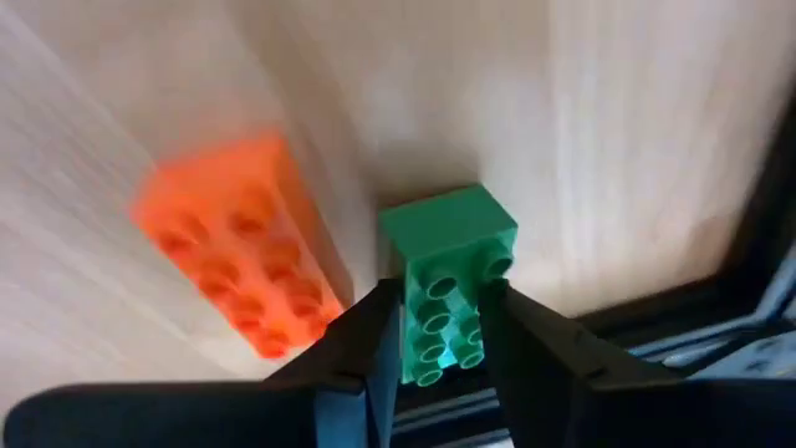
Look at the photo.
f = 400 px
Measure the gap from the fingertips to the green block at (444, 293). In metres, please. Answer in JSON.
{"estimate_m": 0.009}
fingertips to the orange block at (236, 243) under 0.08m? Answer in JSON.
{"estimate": true}
